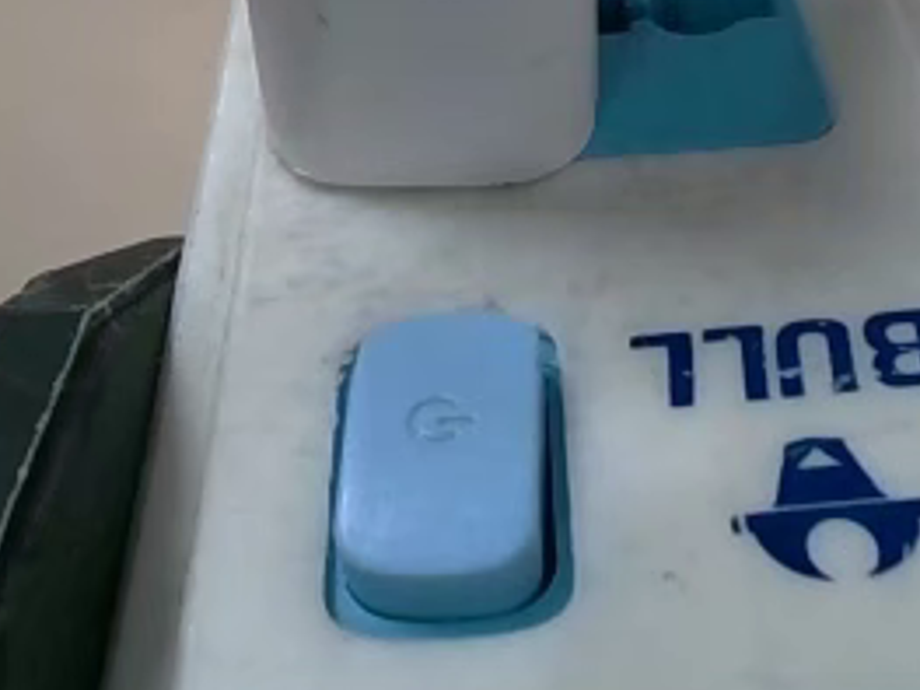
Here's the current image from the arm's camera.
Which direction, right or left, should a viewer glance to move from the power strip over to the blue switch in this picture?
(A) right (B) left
B
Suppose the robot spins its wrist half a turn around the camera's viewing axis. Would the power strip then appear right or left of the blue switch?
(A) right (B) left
B
